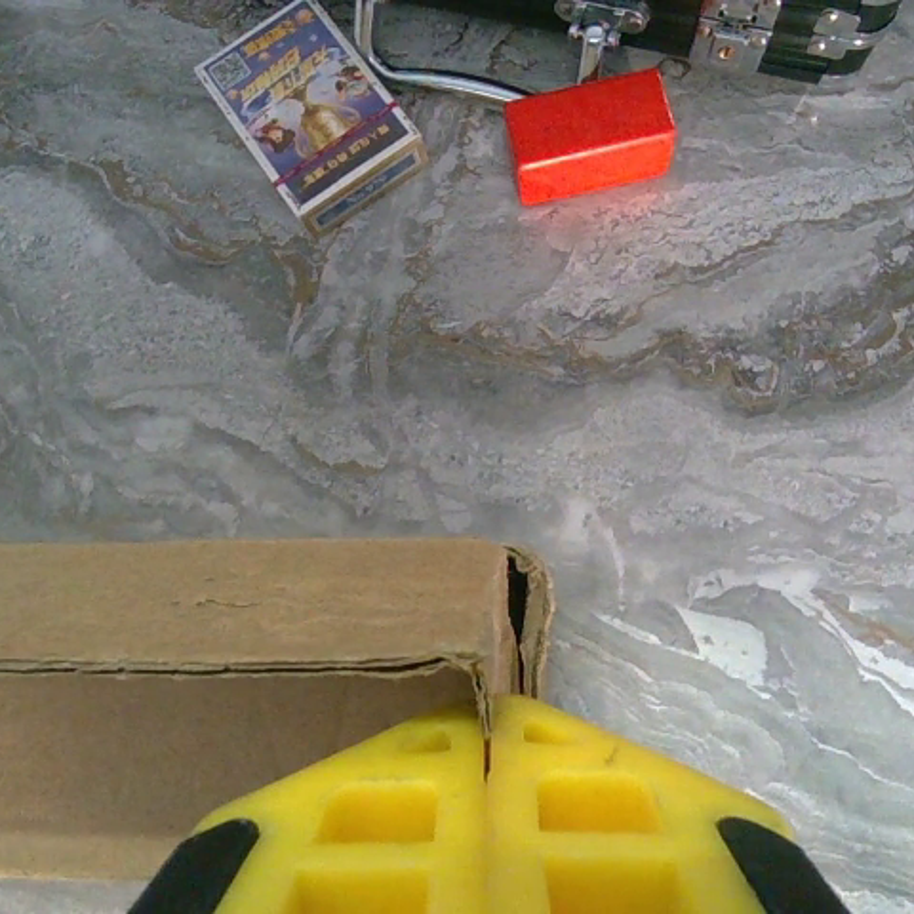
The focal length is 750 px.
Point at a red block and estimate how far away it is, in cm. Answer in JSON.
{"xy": [600, 134], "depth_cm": 27.6}
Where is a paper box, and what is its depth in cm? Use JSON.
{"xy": [42, 638], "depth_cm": 9.4}
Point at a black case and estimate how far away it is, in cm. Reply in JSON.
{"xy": [794, 39], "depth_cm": 27.2}
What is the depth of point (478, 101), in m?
0.310
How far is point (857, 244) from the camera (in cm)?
28.8
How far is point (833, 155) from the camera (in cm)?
29.6
